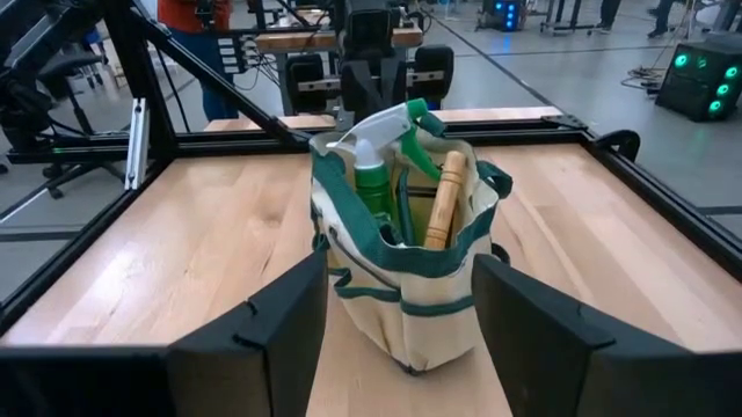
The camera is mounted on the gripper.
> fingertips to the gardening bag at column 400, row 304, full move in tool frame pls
right by 0.8cm / down by 8.2cm / forward by 10.1cm
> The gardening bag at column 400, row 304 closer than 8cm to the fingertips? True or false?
false
